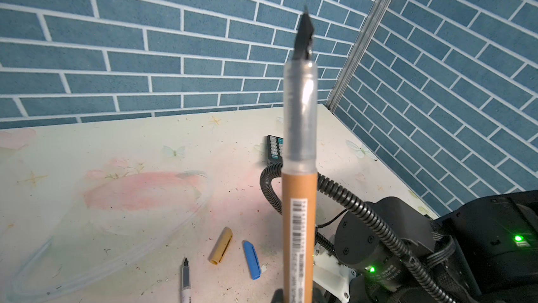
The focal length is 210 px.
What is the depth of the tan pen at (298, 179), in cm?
7.2
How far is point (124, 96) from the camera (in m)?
0.43
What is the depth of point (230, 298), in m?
0.31
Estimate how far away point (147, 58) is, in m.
0.41
